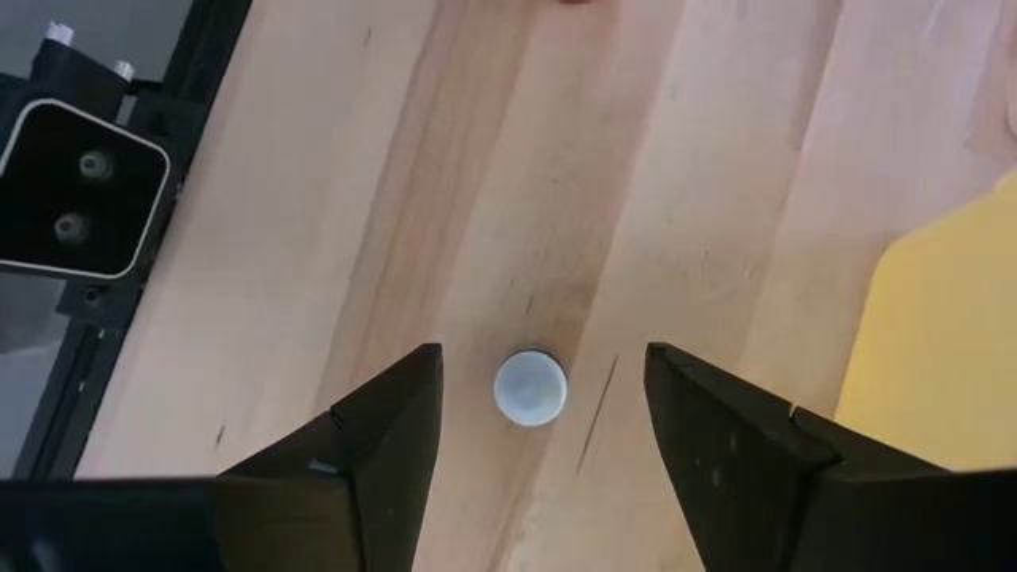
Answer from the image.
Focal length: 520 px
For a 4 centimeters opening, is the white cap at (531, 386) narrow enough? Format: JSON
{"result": true}

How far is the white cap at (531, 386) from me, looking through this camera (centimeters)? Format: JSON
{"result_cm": 12.2}

